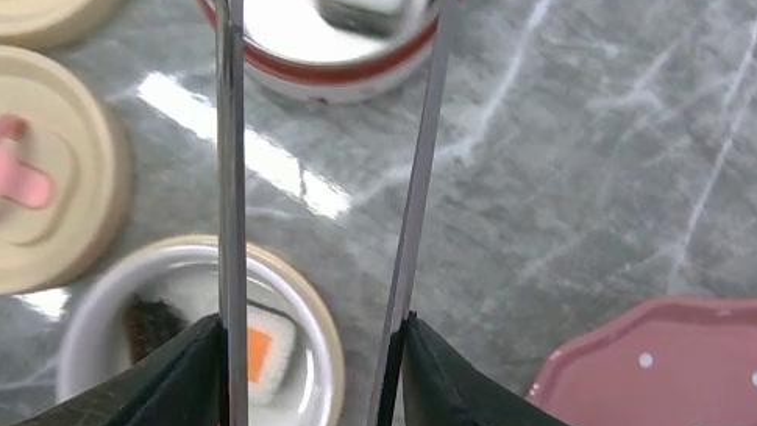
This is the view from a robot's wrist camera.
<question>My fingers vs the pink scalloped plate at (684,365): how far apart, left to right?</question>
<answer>165 mm right</answer>
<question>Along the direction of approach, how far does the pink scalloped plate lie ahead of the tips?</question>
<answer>59 mm</answer>
